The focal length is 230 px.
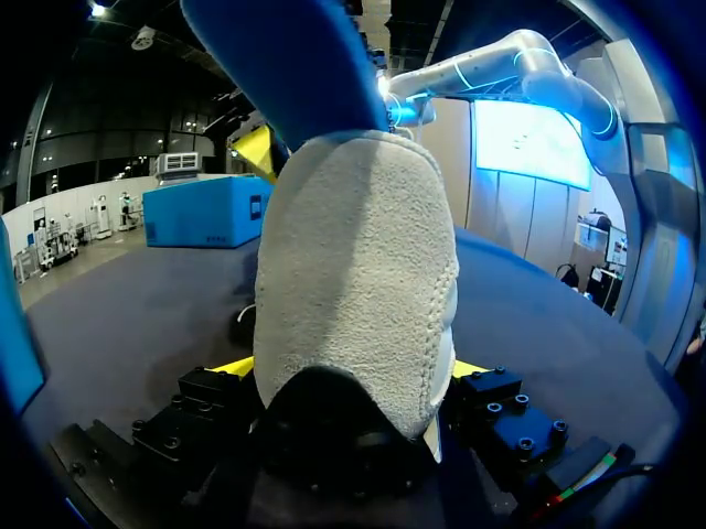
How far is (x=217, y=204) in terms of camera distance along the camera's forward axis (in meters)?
0.39

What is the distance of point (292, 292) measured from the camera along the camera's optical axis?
0.192ft

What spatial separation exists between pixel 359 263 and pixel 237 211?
0.44 m

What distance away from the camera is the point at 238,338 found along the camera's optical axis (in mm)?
163

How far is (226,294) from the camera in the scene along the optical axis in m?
0.23

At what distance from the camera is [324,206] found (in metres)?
0.06

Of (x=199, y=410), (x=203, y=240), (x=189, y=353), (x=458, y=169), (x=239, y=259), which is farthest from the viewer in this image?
(x=458, y=169)

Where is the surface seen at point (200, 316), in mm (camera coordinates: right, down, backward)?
(-143, 44, -185)

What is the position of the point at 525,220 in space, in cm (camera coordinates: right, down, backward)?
(181.4, -51.1, -188.8)

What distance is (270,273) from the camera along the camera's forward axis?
0.06m

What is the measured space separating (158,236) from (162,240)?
20 millimetres

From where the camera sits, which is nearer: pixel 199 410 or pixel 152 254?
pixel 199 410

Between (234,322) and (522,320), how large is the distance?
289 millimetres

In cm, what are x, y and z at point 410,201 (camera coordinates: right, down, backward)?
(1.5, -1.8, -5.7)

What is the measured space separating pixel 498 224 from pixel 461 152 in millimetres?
800

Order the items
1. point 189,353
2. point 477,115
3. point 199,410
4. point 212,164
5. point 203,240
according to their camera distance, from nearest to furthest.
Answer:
1. point 199,410
2. point 189,353
3. point 203,240
4. point 477,115
5. point 212,164

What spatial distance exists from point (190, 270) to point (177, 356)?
212 millimetres

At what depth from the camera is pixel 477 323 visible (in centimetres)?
19.8

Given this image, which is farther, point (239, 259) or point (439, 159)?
point (439, 159)

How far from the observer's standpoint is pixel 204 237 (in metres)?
0.41

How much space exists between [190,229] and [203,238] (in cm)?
4.2

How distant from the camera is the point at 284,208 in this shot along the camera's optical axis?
0.06 metres
